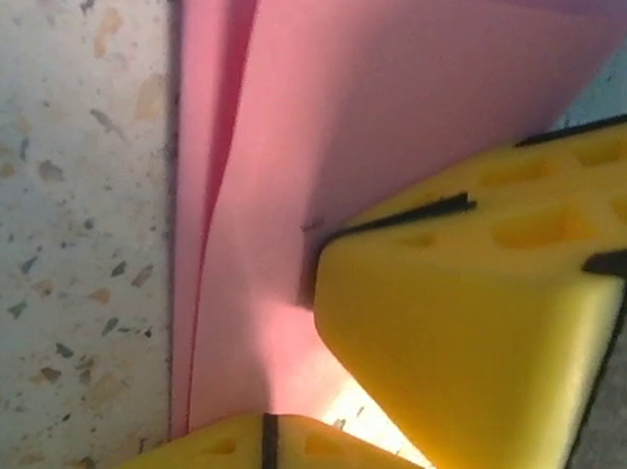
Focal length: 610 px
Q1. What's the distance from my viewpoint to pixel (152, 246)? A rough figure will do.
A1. 0.07 m

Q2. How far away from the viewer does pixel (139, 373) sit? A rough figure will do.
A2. 0.08 m

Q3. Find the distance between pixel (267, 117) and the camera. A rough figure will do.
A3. 0.08 m

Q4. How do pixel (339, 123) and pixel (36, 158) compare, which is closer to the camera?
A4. Pixel (36, 158)

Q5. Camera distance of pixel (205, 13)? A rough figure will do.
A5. 0.07 m

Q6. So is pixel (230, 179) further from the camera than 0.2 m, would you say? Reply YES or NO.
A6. NO

